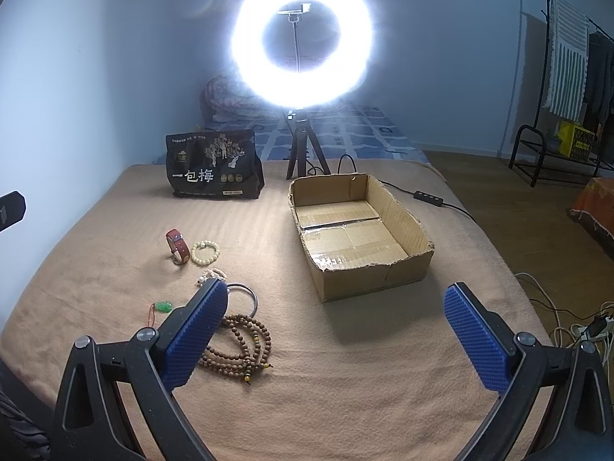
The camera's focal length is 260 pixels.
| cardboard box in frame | Y |
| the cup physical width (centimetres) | not in frame |
